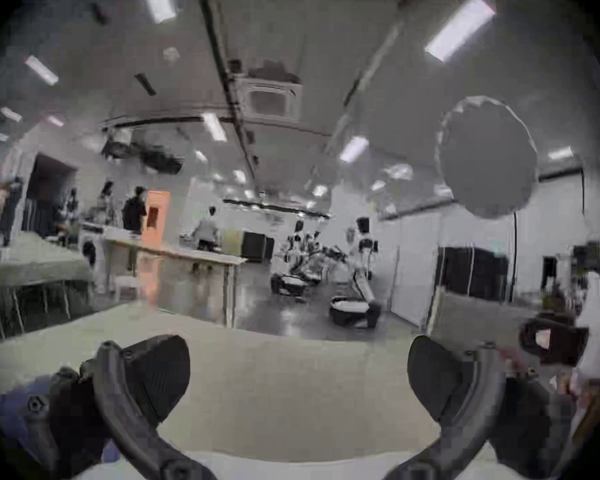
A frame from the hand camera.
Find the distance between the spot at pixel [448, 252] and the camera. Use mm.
3604 millimeters
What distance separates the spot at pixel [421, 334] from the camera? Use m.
2.231 meters
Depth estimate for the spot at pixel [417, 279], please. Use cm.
266.8 centimeters
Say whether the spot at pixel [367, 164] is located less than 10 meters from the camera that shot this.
Yes
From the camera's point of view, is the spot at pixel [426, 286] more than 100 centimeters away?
Yes
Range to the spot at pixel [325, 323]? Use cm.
252.4 centimeters
